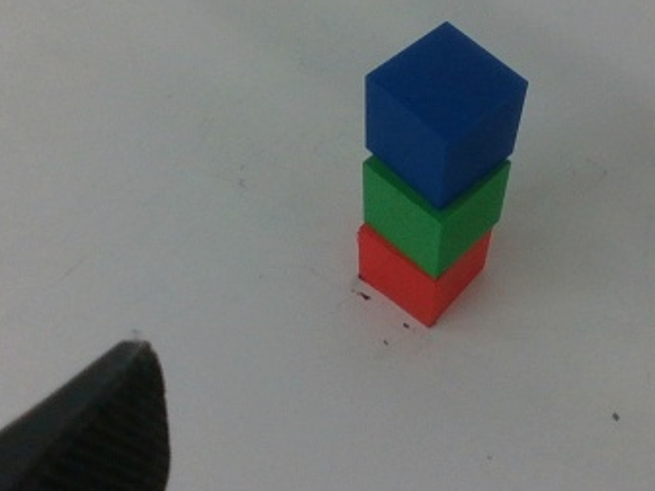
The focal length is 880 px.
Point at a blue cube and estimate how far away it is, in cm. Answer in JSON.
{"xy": [445, 92], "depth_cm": 36.4}
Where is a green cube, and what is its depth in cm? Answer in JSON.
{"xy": [431, 232], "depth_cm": 39.5}
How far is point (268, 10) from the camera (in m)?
0.61
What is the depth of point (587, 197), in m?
0.53
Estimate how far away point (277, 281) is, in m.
0.48
